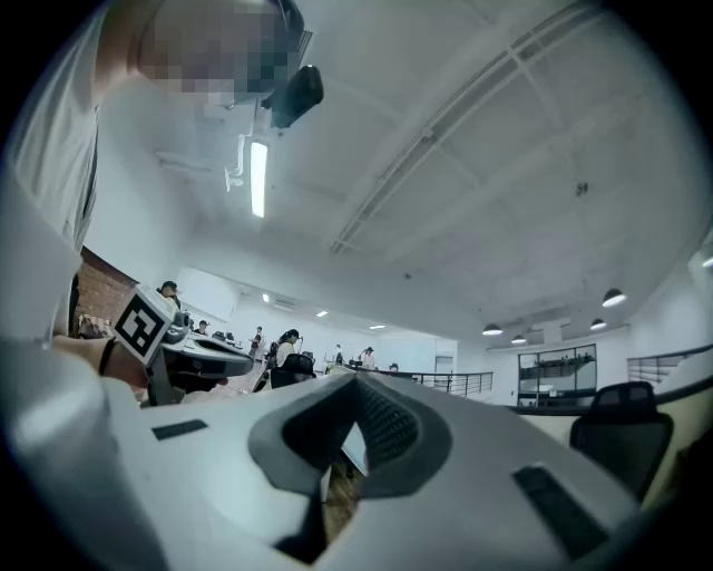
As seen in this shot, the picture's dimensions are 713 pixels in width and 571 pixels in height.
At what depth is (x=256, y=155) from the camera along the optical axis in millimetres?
1258

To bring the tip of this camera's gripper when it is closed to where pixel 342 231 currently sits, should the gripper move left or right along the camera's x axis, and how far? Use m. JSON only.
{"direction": "left", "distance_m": 0.283}

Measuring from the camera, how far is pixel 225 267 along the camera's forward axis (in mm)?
2835

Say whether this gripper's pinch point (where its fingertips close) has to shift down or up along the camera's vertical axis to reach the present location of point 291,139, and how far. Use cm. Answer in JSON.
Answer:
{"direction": "up", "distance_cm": 186.9}

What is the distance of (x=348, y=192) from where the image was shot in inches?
90.24

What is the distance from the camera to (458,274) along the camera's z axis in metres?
3.98

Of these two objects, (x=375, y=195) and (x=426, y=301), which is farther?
(x=426, y=301)

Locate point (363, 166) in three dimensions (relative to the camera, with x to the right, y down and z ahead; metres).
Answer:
(0.072, -1.547, 1.896)

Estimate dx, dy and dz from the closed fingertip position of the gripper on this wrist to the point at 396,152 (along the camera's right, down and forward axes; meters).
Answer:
(0.447, -1.622, 1.522)

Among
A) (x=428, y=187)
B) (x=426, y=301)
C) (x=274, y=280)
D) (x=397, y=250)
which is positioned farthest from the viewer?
(x=426, y=301)

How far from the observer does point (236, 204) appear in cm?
257.5

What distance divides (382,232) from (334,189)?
1337 millimetres

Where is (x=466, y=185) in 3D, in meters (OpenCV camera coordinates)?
(1.590, -1.494, 2.010)

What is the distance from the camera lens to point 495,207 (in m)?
2.15

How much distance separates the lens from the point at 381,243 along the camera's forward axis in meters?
3.56

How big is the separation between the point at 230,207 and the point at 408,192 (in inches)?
129.42

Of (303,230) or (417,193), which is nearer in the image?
(417,193)

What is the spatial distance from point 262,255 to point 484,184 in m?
4.10

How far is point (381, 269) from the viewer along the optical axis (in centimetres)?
412.4

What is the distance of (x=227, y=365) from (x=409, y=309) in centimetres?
436.9

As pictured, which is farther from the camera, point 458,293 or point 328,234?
point 458,293

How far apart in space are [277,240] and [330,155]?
2.17m

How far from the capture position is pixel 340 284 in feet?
12.02

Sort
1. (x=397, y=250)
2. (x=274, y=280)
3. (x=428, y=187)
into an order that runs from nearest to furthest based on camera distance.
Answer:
(x=428, y=187) → (x=274, y=280) → (x=397, y=250)

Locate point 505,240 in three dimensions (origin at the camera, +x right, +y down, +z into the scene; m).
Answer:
(2.896, -0.922, 2.634)

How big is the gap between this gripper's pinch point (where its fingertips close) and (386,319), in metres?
3.97

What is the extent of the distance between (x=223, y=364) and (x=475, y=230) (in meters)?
3.62
